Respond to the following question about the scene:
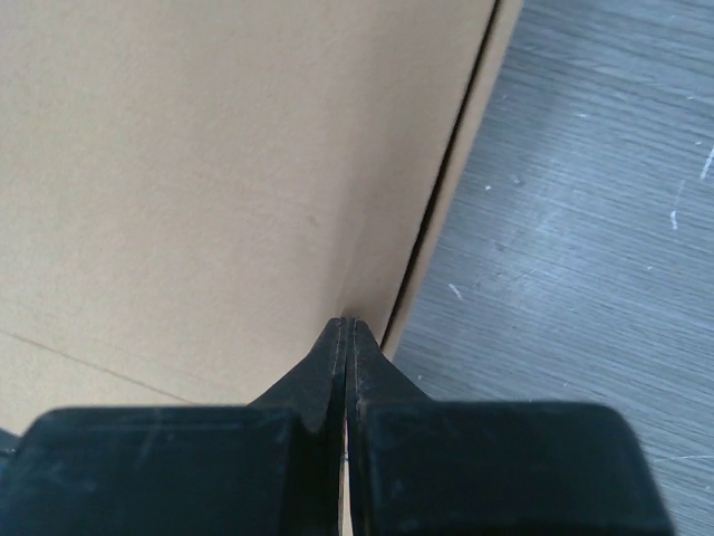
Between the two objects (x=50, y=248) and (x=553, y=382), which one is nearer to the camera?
(x=50, y=248)

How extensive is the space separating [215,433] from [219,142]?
0.407 ft

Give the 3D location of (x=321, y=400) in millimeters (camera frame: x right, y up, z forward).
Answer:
(-5, -23, 80)

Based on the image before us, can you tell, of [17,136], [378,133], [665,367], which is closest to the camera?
[378,133]

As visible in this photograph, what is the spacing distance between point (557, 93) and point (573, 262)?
0.073 m

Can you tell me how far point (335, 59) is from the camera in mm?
126

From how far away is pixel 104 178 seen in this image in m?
0.152

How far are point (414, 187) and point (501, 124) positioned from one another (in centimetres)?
7.7

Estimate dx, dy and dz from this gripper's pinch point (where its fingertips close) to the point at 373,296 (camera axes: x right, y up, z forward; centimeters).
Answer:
(0.9, 1.0, -0.5)

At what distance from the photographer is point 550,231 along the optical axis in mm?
194

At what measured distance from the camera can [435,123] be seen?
126mm

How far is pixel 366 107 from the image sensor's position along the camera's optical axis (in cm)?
12.8

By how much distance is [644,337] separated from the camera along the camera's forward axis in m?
0.202

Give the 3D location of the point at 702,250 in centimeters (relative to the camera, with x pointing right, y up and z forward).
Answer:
(15.0, 1.0, 18.5)

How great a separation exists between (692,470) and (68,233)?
0.305 metres

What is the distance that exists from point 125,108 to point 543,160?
0.162 metres

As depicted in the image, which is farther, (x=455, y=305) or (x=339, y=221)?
(x=455, y=305)

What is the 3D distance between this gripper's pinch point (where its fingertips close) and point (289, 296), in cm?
2.2

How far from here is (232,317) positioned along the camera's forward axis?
15.9 cm

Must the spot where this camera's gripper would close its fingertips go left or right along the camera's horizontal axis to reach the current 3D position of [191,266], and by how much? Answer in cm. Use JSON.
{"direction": "left", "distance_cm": 5.5}

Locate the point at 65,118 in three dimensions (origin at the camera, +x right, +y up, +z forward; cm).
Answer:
(-9.7, 5.3, 14.8)

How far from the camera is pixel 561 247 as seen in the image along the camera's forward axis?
7.70 inches

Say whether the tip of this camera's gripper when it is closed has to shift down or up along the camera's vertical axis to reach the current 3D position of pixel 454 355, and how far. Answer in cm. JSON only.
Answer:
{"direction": "down", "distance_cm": 2.4}

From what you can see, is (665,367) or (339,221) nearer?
(339,221)

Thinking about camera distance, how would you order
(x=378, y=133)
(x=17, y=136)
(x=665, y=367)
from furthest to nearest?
1. (x=665, y=367)
2. (x=17, y=136)
3. (x=378, y=133)

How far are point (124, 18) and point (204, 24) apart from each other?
27 millimetres

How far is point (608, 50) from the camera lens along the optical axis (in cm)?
16.8
